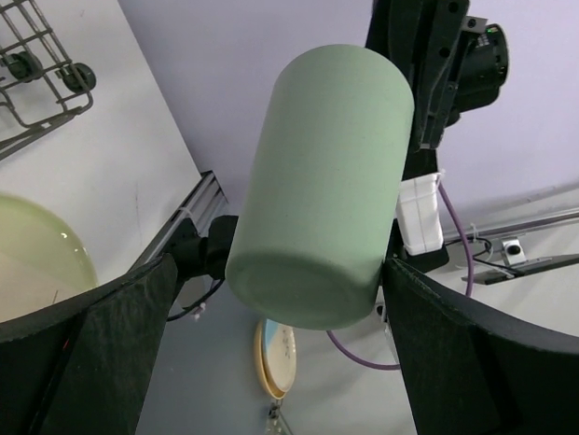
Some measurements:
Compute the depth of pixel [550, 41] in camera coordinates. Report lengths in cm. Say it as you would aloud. sixty-four centimetres
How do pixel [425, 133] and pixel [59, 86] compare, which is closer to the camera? pixel [425, 133]
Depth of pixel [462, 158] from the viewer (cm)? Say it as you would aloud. seventy-seven centimetres
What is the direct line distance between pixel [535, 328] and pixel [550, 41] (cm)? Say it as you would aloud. seventy-seven centimetres
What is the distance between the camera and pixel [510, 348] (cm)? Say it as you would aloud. six centimetres
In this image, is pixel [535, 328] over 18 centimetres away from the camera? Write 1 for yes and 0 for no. 0
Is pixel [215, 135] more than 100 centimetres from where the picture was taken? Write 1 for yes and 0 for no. 0
